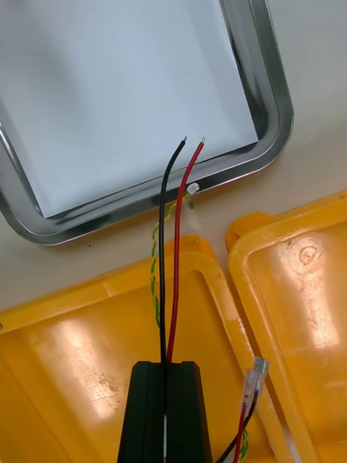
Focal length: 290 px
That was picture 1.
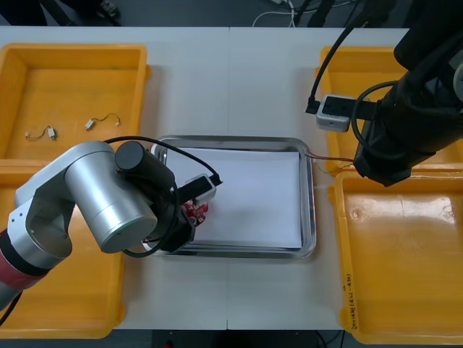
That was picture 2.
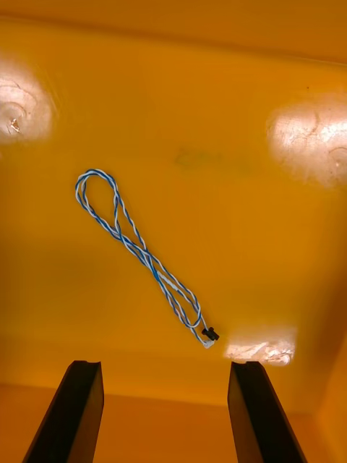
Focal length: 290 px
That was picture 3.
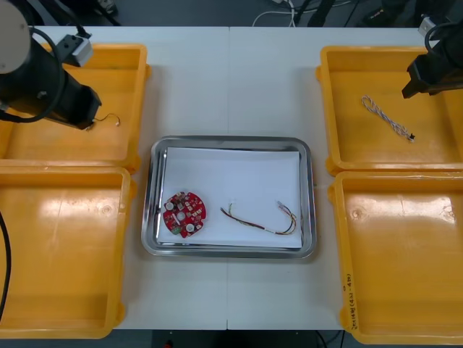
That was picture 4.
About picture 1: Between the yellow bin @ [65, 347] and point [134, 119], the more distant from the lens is the yellow bin @ [65, 347].
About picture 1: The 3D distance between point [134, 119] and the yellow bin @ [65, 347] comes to 263 millimetres.
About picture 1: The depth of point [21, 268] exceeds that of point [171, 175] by 51 millimetres.
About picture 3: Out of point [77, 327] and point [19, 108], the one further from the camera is point [77, 327].
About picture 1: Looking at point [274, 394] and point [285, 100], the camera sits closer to point [285, 100].
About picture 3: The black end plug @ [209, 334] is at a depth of 211 millimetres.
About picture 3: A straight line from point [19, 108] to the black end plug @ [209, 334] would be 199 millimetres long.
